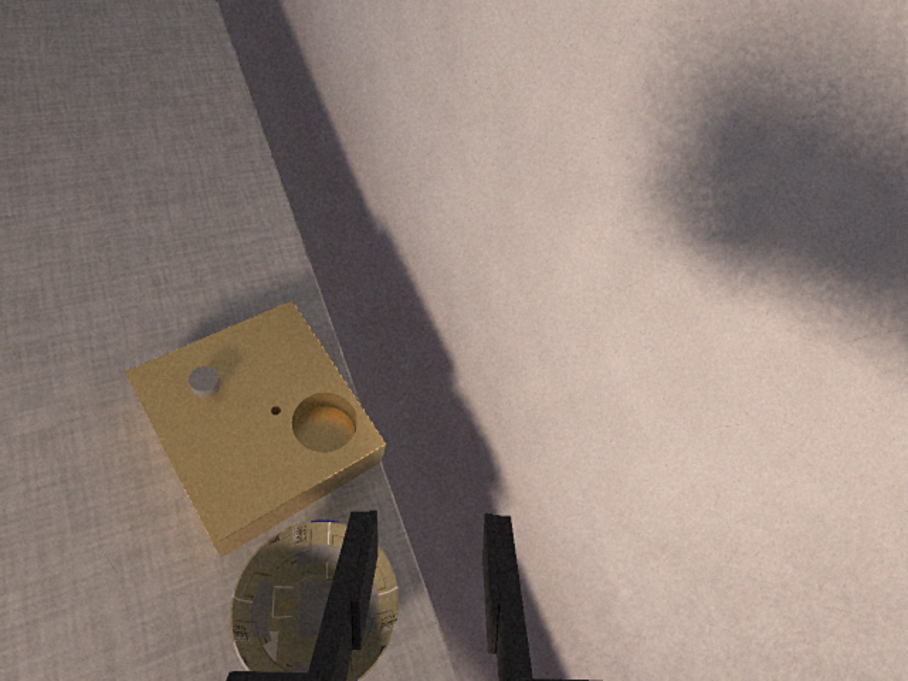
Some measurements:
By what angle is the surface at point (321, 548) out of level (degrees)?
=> 56
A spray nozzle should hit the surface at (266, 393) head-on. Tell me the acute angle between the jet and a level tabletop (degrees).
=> 90
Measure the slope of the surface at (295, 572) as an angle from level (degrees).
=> 45
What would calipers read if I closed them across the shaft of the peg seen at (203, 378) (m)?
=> 0.02
